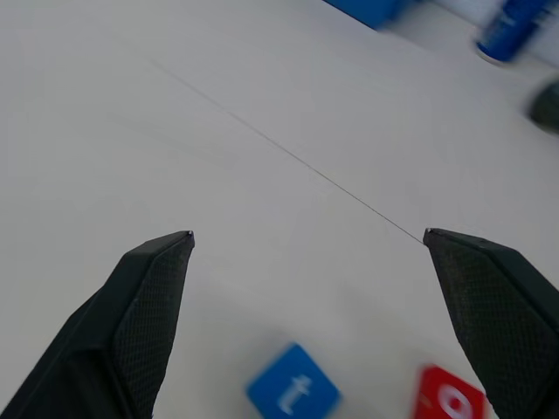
(1) Tell me the distance between the camera and the surface at [517, 349].
Solution: 2.6 inches
(2) Compute the norm of the vector from the surface at [175, 324] to the red block at [449, 397].
Solution: 5.4 inches
(3) Give me the range from the camera to the red block at [449, 397].
Solution: 6.1 inches
(4) How much is the distance from the surface at [517, 349] to the surface at [465, 305]?
Solution: 0.7 inches
(5) The surface at [34, 378] is how far from the camera?
Solution: 2.1 inches
